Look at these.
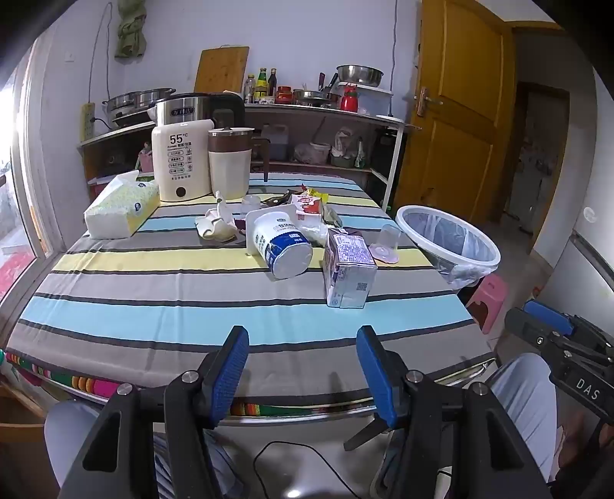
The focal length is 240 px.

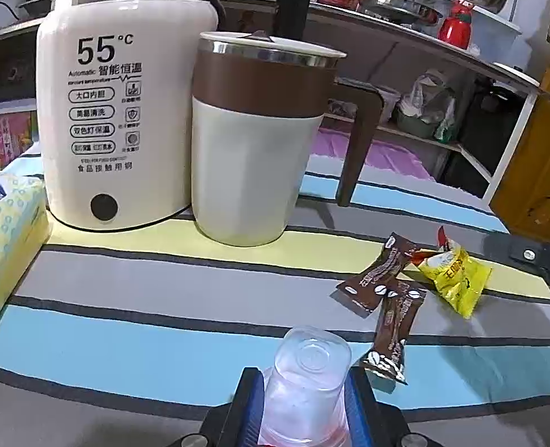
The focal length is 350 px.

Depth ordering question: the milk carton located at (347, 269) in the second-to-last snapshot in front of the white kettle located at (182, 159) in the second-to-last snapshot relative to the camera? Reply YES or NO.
YES
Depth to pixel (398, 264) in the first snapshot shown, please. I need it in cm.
30.1
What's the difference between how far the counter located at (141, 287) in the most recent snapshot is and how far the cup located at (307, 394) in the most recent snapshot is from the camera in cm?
6.7
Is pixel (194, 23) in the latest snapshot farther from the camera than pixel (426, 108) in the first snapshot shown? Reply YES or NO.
NO
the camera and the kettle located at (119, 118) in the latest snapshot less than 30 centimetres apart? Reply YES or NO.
YES
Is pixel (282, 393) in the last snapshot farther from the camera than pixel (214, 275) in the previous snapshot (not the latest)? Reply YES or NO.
NO
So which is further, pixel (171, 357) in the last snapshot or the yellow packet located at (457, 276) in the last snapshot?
yellow packet located at (457, 276) in the last snapshot
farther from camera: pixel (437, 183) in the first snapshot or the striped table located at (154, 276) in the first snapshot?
pixel (437, 183) in the first snapshot
